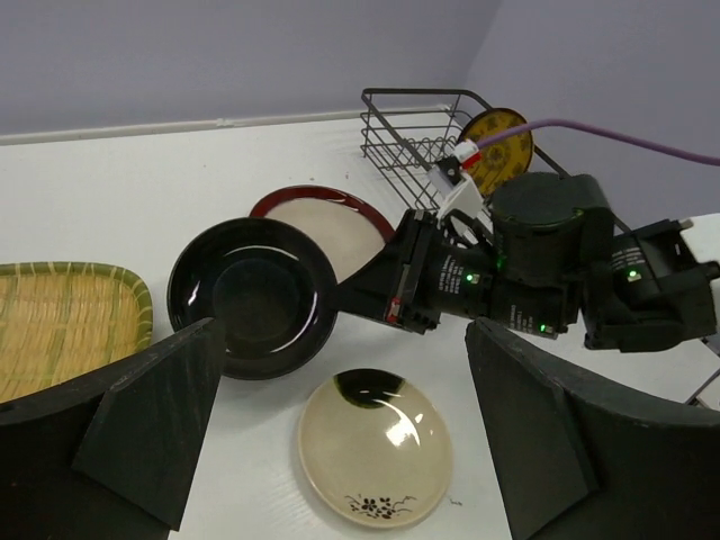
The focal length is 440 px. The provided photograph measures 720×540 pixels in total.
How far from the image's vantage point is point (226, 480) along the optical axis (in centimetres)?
36.8

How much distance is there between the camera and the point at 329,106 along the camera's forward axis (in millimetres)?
844

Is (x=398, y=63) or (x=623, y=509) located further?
(x=398, y=63)

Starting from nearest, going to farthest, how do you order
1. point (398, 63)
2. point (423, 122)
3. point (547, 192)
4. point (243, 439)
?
point (547, 192)
point (243, 439)
point (398, 63)
point (423, 122)

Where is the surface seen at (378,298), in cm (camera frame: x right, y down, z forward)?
(1.3, 1.9, 38.0)

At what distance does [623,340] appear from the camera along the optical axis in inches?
11.44

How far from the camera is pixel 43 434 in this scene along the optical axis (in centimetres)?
6.6

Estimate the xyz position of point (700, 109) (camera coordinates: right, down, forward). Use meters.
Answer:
(0.508, -0.251, 0.656)

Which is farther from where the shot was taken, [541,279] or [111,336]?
[111,336]

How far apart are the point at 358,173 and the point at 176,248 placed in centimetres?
32.6

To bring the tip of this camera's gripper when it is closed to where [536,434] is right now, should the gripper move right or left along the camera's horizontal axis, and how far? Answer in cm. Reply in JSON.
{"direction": "right", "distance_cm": 4.3}

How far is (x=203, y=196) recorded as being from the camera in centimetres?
58.7

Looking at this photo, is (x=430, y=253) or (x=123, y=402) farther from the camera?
(x=430, y=253)

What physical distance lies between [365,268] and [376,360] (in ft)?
0.46

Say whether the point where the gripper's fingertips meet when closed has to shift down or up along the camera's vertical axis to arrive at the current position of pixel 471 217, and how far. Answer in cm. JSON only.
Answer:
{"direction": "up", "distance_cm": 6.7}

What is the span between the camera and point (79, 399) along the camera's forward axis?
0.08m

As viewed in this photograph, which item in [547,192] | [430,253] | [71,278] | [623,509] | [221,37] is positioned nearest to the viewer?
[623,509]

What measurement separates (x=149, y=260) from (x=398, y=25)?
607 millimetres

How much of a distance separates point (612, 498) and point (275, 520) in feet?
1.16

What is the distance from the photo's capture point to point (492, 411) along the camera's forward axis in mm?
125

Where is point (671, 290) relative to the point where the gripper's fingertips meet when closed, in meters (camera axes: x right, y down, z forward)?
(0.197, -0.007, 0.120)

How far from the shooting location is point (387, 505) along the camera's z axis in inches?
15.34

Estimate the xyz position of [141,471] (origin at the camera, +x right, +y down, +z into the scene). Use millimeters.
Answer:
(-48, 42, 94)

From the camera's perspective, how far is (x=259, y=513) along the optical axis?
0.36 metres

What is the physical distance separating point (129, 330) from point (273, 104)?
514 mm

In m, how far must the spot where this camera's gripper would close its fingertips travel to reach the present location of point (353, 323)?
0.37

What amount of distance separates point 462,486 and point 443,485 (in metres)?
0.03
